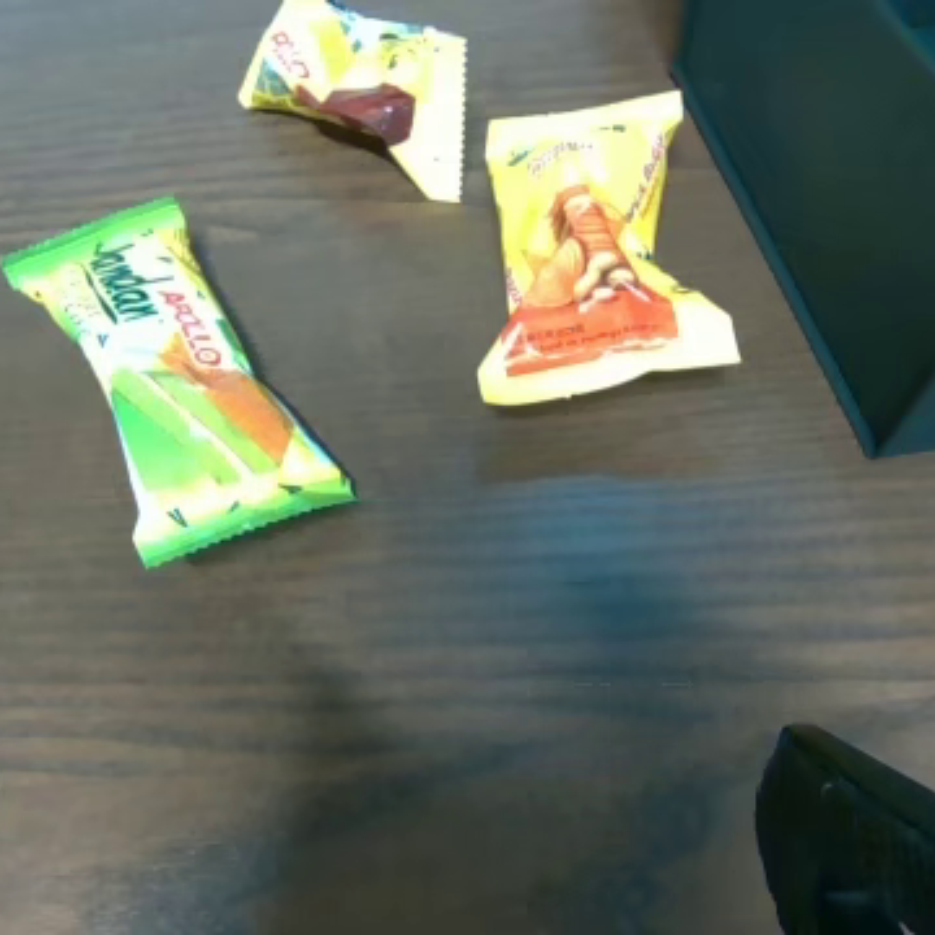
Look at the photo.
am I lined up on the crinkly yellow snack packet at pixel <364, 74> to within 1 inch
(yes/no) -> no
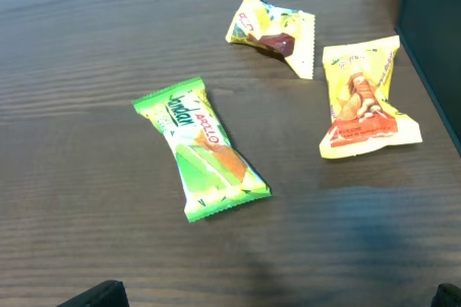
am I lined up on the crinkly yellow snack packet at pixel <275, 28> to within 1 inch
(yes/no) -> no
